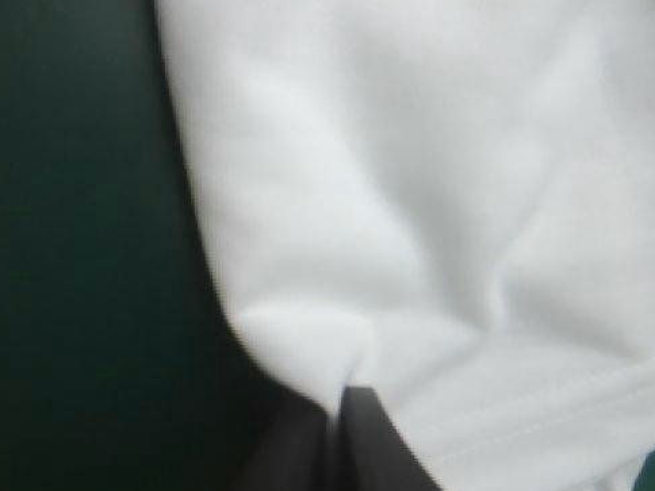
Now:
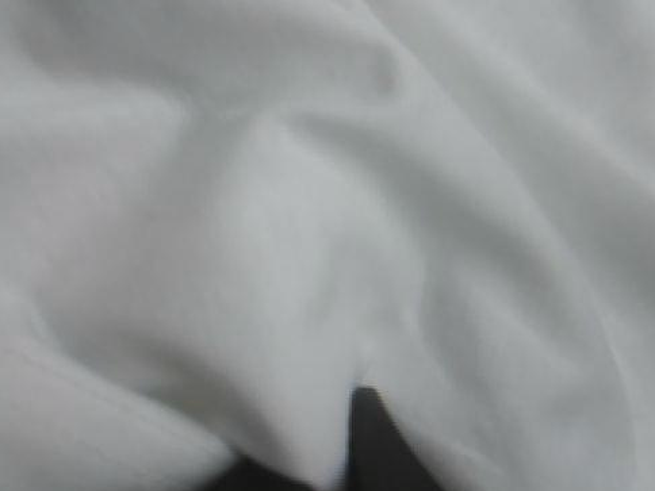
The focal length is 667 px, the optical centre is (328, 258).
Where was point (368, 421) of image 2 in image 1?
on the gripper
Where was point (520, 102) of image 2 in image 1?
out of view
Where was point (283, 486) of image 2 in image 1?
on the gripper
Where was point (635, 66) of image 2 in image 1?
out of view
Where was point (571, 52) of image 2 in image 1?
out of view
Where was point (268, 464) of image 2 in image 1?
on the gripper
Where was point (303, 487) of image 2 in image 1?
on the gripper
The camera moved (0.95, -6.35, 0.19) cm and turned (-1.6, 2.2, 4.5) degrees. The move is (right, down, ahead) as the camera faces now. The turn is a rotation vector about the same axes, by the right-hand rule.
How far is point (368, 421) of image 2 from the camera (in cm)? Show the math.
Match in image 1: it moves with the camera, so can't triangulate
Estimated depth ≈ 10.1 cm
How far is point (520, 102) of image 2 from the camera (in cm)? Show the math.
Match in image 1: out of view, so can't triangulate
Estimated depth ≈ 12.7 cm
